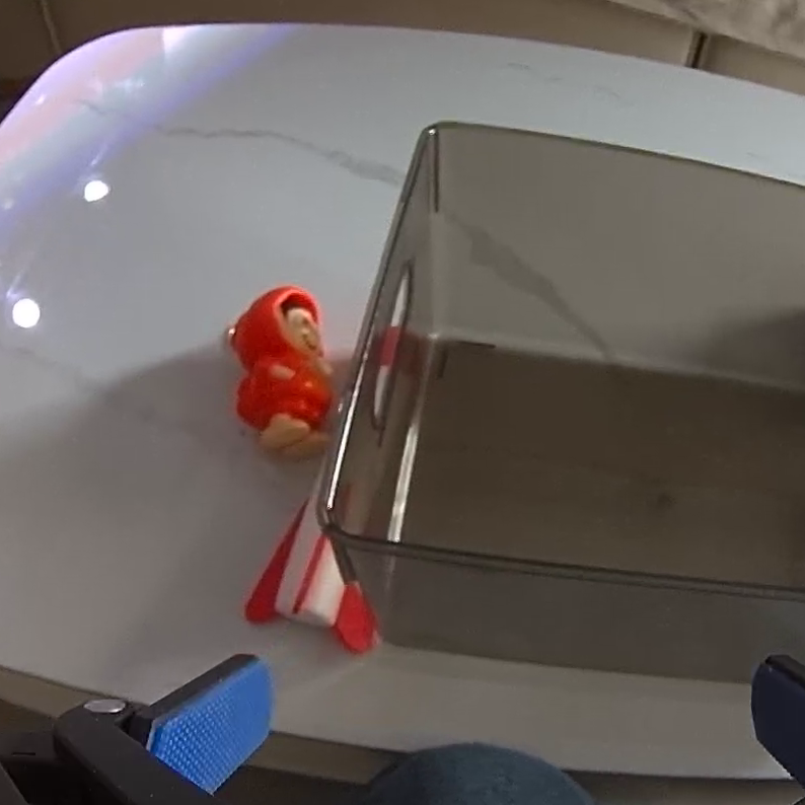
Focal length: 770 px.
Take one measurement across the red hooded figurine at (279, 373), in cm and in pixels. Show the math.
True size ~ 4.8 cm
Endpoints: (240, 380), (327, 365)
Apparent size = sqrt((327 - 240)**2 + (380 - 365)**2) = 88 px
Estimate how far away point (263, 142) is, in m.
0.53
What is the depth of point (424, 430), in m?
0.42
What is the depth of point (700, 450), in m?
0.43
